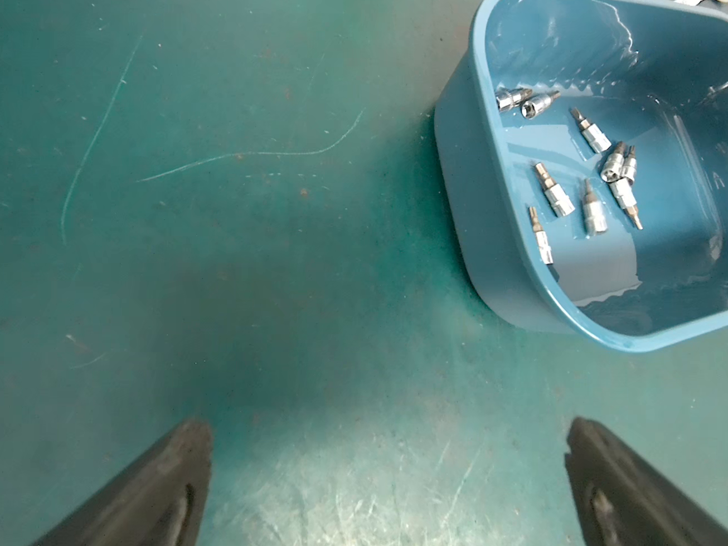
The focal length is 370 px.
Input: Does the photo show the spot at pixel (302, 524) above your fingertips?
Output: no
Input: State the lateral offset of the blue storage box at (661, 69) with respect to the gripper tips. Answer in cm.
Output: right: 19.0 centimeters
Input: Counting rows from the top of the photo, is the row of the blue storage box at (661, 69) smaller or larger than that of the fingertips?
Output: smaller
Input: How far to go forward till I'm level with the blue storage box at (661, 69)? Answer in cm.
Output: about 22.0 centimeters
